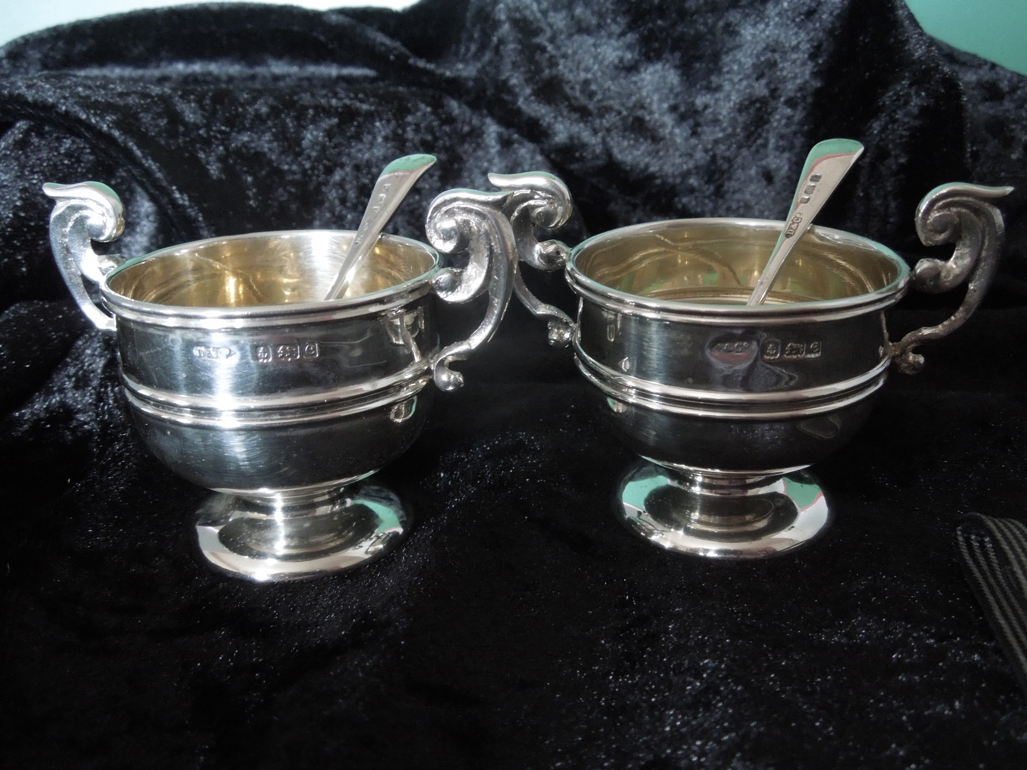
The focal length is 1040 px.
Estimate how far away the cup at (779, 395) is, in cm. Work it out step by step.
Edge pixels: (548, 323), (965, 320)
True size ≈ 7.1 cm
Size in pixels = √((965 − 548)² + (323 − 320)²) = 417 px
Depth = focal length × true size / size in pixels = 1040 × 7.1 / 417 = 17.7 cm
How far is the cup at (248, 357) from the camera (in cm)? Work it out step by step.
Edge pixels: (53, 256), (439, 256)
True size ≈ 6.4 cm
Size in pixels = 439 − 53 = 386 px
Depth = focal length × true size / size in pixels = 1040 × 6.4 / 386 = 17.2 cm
